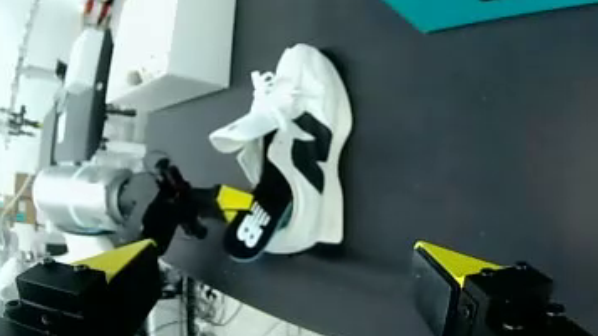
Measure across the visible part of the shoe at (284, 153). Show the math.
Real size ≈ 23.8 cm
Opposite edges: (274, 74), (297, 251)
Apparent size = √((297 − 274)² + (251 − 74)²) = 178 px
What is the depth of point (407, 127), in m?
0.415
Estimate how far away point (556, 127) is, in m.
0.285
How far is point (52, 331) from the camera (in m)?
0.061
